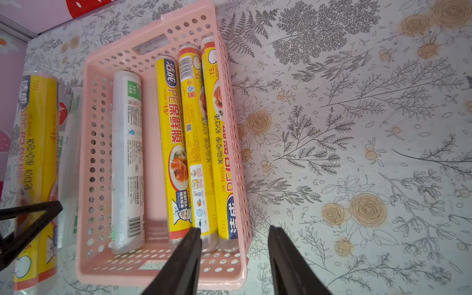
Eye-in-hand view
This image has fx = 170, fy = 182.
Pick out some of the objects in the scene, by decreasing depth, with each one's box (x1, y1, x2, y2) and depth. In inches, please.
white plastic bag roll: [58, 87, 82, 249], 13.1 in
pink plastic basket: [76, 1, 252, 290], 11.4 in
white plastic bag roll: [112, 71, 145, 254], 10.7 in
yellow plastic wrap roll: [155, 56, 192, 246], 10.4 in
yellow plastic wrap roll: [179, 45, 219, 252], 9.6 in
yellow plastic wrap roll: [201, 36, 239, 252], 8.8 in

